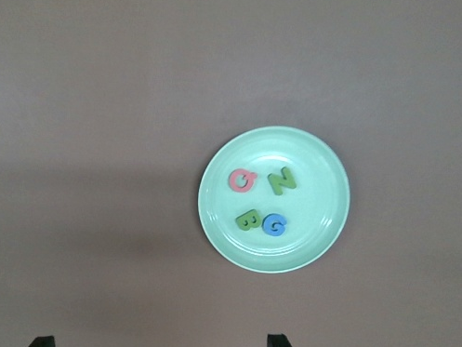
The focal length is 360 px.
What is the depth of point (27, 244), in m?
0.546
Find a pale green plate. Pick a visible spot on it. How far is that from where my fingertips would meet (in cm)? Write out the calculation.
Where the fingertips would meet: at (161, 341), depth: about 16.4 cm
Pale green plate: at (311, 204), depth: about 49.5 cm
Ahead = object depth - fingertip depth = 49.5 - 16.4 = 33.1 cm
Right of the fingertips: about 18.5 cm
Down from the fingertips: about -6.9 cm
Total distance = sqrt(ahead^2 + right^2 + down^2) = sqrt(33.1^2 + 18.5^2 + (-6.9)^2) = 38.5 cm
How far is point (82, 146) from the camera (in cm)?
50.8
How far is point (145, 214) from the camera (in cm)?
52.1
